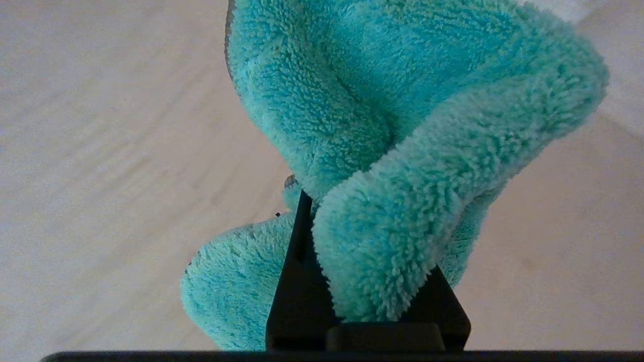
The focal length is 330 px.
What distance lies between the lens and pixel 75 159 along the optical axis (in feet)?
0.809

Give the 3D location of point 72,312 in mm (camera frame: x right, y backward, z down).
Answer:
(-162, -208, 85)

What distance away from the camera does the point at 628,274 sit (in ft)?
0.902

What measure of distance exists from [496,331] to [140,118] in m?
0.328

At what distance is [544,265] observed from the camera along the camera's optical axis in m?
0.267

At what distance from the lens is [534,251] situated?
0.888ft

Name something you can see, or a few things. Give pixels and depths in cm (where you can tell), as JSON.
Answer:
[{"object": "tabletop", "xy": [100, 151], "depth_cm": 25.2}, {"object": "cloth", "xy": [402, 126]}]

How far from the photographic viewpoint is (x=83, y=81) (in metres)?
0.273

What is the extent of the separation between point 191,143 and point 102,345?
15.2 centimetres

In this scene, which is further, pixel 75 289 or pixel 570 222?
pixel 570 222

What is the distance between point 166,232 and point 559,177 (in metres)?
0.345

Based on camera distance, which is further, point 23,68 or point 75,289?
point 23,68

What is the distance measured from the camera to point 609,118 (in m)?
0.334

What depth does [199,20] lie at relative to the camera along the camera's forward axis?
31.5 cm

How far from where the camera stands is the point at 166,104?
276 mm

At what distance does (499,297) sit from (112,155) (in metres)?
0.322

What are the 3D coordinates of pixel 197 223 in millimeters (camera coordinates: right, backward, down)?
(-93, -241, 31)

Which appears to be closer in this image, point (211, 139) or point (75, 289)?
point (75, 289)
